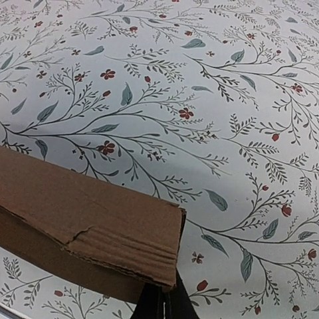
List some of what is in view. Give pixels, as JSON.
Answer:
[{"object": "box", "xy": [60, 199]}]

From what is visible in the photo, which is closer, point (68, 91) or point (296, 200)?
point (296, 200)

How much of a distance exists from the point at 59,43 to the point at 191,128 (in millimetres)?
229

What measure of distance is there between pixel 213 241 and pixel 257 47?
26.6cm

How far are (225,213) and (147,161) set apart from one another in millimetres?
88

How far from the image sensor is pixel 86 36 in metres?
0.28

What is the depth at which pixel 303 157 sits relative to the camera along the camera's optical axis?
0.22 metres

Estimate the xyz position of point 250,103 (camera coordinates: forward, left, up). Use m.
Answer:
(0.240, -0.105, 0.064)

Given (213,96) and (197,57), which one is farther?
(197,57)

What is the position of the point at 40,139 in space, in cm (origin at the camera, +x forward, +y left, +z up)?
(22.1, 12.8, 2.1)

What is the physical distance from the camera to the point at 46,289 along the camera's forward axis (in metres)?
0.17

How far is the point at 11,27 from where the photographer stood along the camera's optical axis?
0.993 feet

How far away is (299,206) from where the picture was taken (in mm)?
198

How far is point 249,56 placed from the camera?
0.882 feet

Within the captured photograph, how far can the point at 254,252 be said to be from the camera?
18.3 cm

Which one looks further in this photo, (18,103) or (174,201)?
(18,103)

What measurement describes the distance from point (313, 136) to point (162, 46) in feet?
0.72

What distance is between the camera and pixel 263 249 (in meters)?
0.18
